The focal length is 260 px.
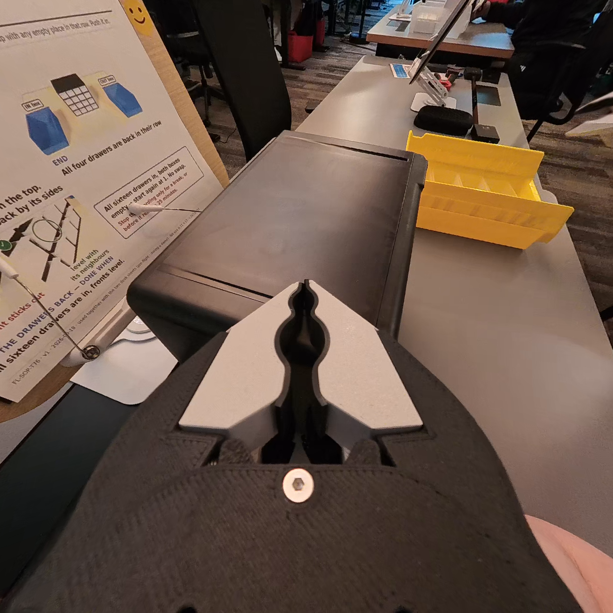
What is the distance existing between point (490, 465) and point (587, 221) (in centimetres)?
260.8

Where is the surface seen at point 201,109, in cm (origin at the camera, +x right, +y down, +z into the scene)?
(-104.1, -194.5, 254.6)

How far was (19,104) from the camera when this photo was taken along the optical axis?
172 millimetres

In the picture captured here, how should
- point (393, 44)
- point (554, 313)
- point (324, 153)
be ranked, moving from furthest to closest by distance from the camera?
1. point (393, 44)
2. point (554, 313)
3. point (324, 153)

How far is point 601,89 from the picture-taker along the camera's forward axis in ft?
10.755

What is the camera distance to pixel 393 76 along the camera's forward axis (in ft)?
4.140

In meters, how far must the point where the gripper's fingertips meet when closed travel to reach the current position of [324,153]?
0.175

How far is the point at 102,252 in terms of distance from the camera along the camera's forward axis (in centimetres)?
22.1

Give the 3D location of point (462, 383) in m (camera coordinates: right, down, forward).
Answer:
(0.212, 0.104, 0.349)

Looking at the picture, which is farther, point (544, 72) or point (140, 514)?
point (544, 72)

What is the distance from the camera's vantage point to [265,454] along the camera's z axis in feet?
0.937

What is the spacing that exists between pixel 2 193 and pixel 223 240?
0.145 m

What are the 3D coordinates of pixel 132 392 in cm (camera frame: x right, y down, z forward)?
(-21.7, 10.8, 32.1)

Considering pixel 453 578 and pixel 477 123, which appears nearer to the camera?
pixel 453 578

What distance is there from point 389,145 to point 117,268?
88.7cm

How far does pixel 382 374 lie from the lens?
0.258ft

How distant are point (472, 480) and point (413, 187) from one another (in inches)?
9.14

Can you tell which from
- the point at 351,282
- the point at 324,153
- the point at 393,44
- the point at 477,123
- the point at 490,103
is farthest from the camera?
the point at 393,44

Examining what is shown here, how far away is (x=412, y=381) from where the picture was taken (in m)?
0.076

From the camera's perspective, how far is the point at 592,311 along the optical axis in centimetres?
43.0

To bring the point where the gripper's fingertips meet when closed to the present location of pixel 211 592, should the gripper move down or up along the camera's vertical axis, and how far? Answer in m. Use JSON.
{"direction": "down", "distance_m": 0.057}

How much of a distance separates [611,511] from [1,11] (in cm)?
66.5

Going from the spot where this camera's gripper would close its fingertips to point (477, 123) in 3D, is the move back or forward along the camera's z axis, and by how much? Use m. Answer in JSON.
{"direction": "forward", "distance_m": 0.737}

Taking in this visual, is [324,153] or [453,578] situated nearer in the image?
[453,578]

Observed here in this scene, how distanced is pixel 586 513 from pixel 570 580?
0.099 m

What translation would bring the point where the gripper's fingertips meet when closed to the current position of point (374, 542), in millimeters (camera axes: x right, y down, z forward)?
(12, 54, -110)

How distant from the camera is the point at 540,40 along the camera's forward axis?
1.452 metres
